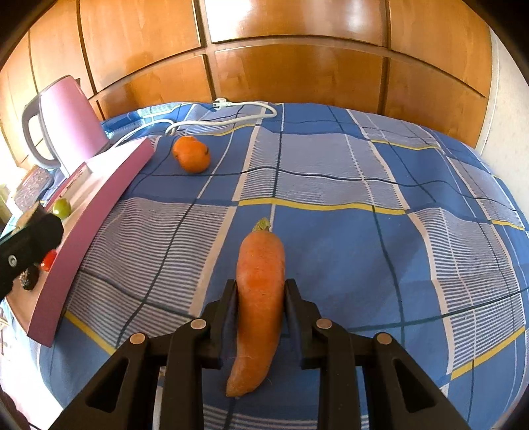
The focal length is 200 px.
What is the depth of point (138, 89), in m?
0.363
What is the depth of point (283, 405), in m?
0.077
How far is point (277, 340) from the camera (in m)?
0.098
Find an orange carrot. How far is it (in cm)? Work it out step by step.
Location: (259, 290)
Endpoints: (237, 306), (283, 310)
Span in the image = sqrt((283 - 237)^2 + (310 - 306)^2) = 46 px
Real span: about 2.4 cm
Depth = focal length * real span / span in the image = 200 * 2.4 / 46 = 10.4 cm
